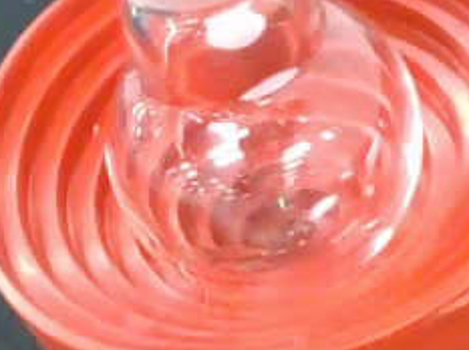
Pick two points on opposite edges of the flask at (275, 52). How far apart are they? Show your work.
Actual size ~ 3.9 cm
Edge pixels: (128, 63), (391, 45)
Size in the image = sqrt((391 - 128)**2 + (63 - 45)**2) = 264 px
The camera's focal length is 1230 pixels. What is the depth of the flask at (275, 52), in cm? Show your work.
Distance = focal length * actual size / size in the image = 1230 * 3.9 / 264 = 18.2 cm
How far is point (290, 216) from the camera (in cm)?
18.3
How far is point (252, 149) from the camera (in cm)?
17.8
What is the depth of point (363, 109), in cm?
18.0
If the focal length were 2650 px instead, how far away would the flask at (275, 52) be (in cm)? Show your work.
Distance = focal length * actual size / size in the image = 2650 * 3.9 / 264 = 39.1 cm
